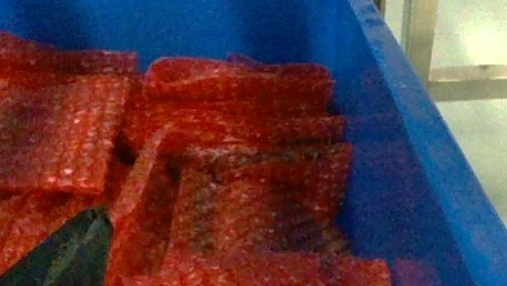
What is the distance that the fingertips are from the red bubble-wrap pouches at <228, 212>? In meters, please.
=> 0.275
